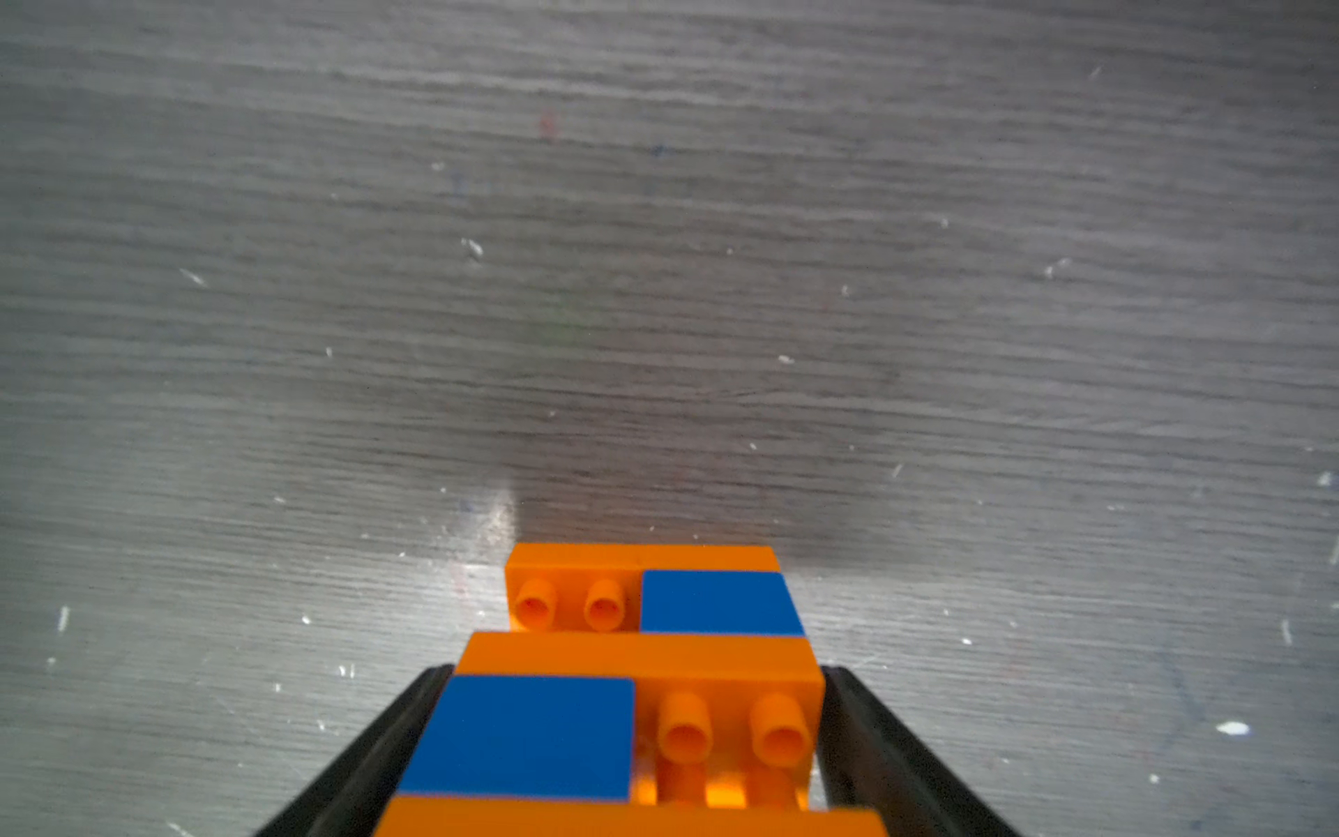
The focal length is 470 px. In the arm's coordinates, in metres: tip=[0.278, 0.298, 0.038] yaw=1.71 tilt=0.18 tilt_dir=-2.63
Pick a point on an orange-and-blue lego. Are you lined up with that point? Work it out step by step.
Orange-and-blue lego: at (638, 652)
Where the gripper would land: (663, 602)
Offset right in the image ≈ -0.003 m
Offset up in the image ≈ 0.015 m (measured in the arm's xy plane; from this camera angle, the point appears below the landing spot)
Image right, in the arm's axes = (cos(yaw), sin(yaw)) = (cos(1.71), sin(1.71)) = (-0.139, 0.990)
Image up, in the arm's axes = (-sin(yaw), cos(yaw)) = (-0.990, -0.139)
Move = offset right × image right + offset up × image up = -0.003 × (-0.139, 0.990) + 0.015 × (-0.990, -0.139) = (-0.014, -0.005) m
Target = tip + move = (0.278, 0.298) + (-0.014, -0.005) = (0.264, 0.293) m
Distance to move = √((-0.014)² + (-0.005)²) = 0.015 m
Lined up (within 0.02 m)? 0.015 < 0.02, so yes
